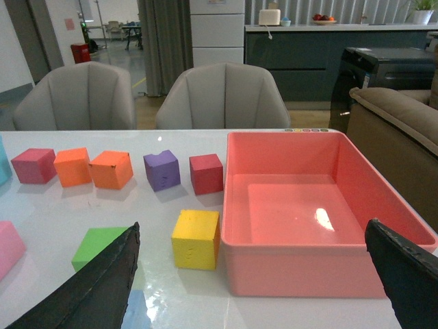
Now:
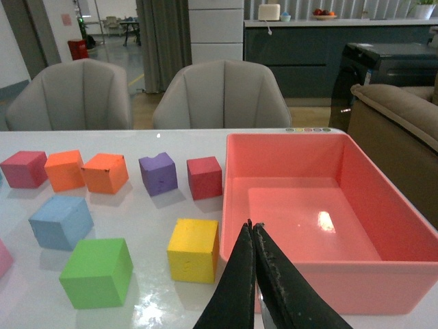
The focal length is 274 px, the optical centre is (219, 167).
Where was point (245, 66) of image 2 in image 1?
[245, 69]
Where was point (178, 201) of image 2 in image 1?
[180, 196]
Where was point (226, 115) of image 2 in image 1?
[227, 116]
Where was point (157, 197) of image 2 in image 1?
[160, 192]
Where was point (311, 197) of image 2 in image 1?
[308, 192]
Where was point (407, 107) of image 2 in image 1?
[404, 110]
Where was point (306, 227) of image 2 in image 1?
[303, 220]
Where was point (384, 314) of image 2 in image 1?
[374, 297]
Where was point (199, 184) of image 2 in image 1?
[201, 179]
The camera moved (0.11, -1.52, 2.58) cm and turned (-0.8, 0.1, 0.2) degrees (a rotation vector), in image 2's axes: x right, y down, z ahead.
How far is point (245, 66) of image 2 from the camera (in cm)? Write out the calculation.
Same point in image 1: (245, 69)
Lens distortion: small
With the camera's turn undone = (245, 69) rotated by (0.8, -0.1, -0.2) degrees = (244, 65)
Parallax in x = 244 - 245 = -1 px, too small to triangulate
Depth ~ 100.1 cm
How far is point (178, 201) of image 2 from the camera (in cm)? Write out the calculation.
Same point in image 1: (180, 196)
Lens distortion: small
With the camera's turn undone = (180, 196) rotated by (0.8, -0.1, -0.2) degrees = (180, 192)
Parallax in y = 192 - 201 = -9 px, too small to triangulate
Depth ~ 54.3 cm
